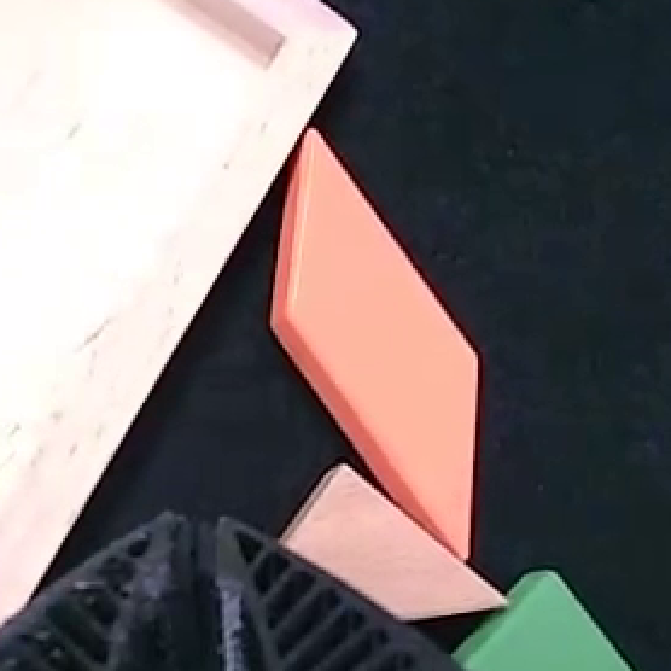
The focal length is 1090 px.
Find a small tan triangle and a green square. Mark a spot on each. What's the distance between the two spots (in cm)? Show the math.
Small tan triangle: at (348, 529), depth: about 16.4 cm
Green square: at (546, 662), depth: about 16.8 cm
Difference in the image plane: about 3.7 cm
Depth difference = 16.8 - 16.4 = 0.4 cm
Distance = sqrt(difference in the image plane^2 + depth difference^2) = sqrt(3.7^2 + 0.4^2) = 3.7 cm
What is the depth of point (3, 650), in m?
0.109
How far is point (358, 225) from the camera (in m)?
0.185
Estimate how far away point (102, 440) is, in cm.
15.9
